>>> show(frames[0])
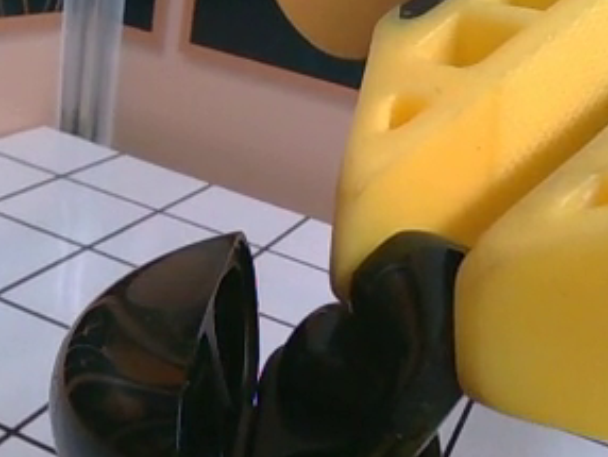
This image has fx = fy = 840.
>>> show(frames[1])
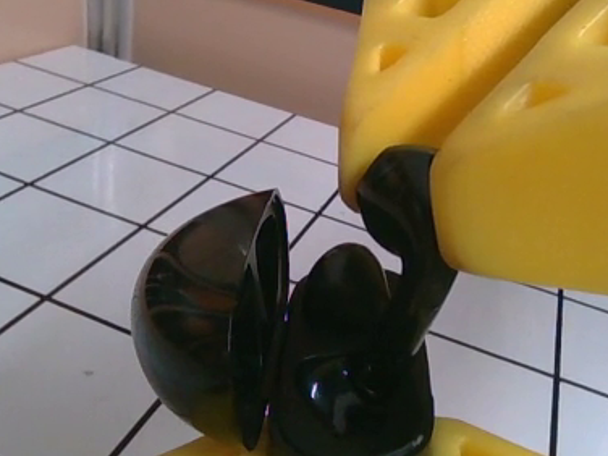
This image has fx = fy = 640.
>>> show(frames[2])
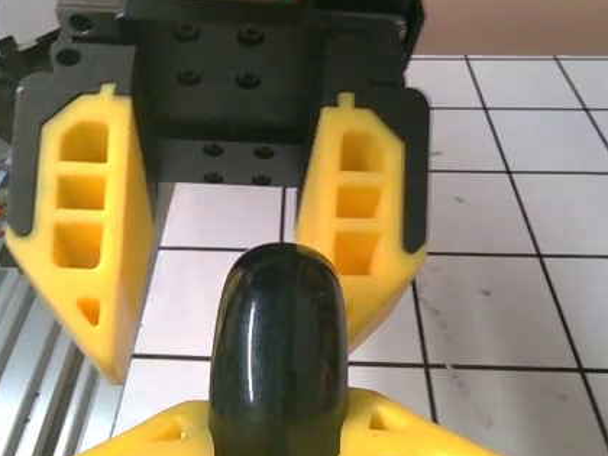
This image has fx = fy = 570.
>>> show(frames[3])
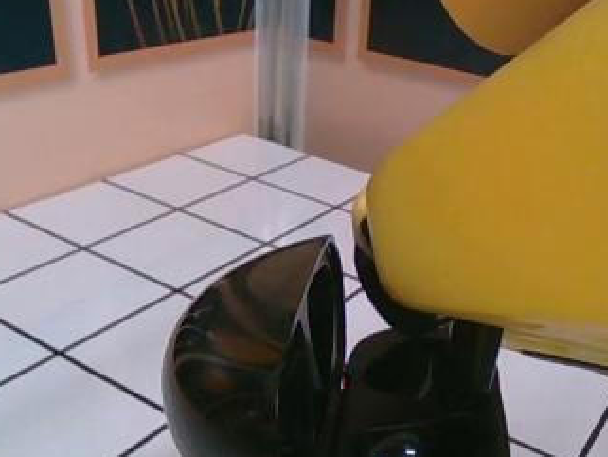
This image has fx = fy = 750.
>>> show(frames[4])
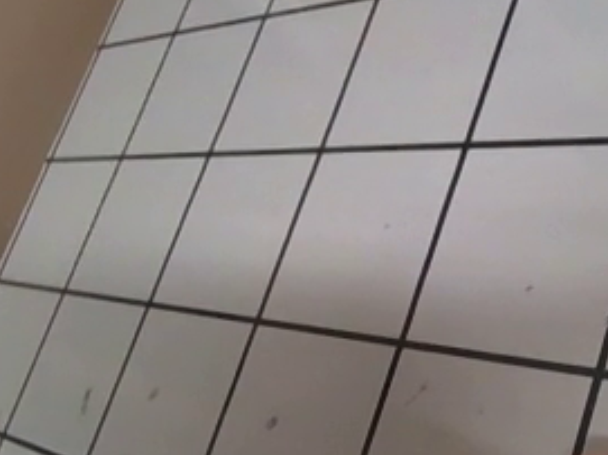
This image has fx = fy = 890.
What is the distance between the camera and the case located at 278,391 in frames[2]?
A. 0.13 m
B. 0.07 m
B
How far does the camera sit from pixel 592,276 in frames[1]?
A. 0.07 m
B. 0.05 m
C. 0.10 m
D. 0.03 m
A
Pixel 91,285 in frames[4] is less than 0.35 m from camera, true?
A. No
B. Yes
A
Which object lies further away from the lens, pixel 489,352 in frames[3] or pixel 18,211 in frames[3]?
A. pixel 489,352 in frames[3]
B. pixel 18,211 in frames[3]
B
